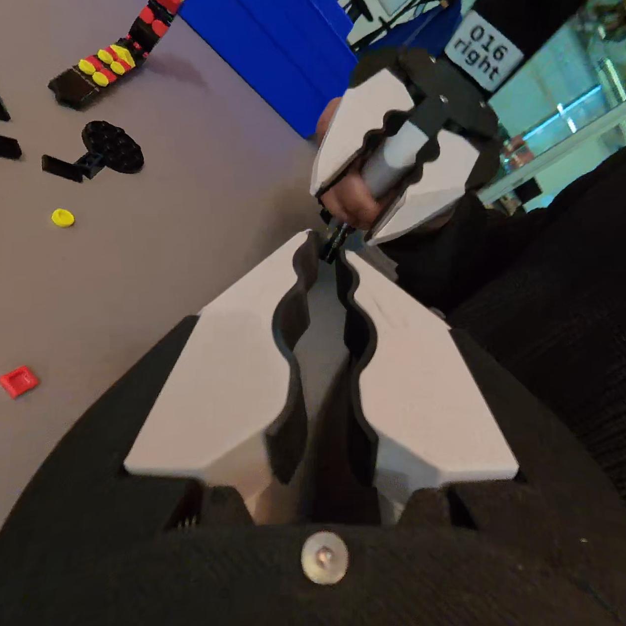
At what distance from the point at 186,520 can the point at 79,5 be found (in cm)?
32.9

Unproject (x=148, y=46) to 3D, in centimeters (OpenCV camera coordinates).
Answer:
(-11.0, -18.0, 26.2)

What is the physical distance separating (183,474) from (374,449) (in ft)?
0.10

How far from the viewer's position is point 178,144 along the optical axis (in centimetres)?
26.8

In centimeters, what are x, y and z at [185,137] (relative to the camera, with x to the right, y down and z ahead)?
(-8.9, -12.5, 27.9)

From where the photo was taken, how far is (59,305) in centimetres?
16.1

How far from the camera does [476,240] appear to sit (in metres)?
0.35

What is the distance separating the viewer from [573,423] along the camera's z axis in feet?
0.60

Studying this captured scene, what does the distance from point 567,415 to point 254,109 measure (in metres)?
0.37

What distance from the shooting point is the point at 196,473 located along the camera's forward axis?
0.07 metres

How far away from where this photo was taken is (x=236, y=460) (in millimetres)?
68

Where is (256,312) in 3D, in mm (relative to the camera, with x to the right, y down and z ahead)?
(-14, -1, 99)

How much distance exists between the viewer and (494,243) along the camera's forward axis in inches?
13.91

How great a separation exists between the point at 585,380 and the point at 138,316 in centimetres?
21.2

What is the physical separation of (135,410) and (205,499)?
2.4 cm

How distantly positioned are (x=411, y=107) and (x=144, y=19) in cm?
18.5

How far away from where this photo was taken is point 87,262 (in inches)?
6.99

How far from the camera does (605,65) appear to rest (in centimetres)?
411.5
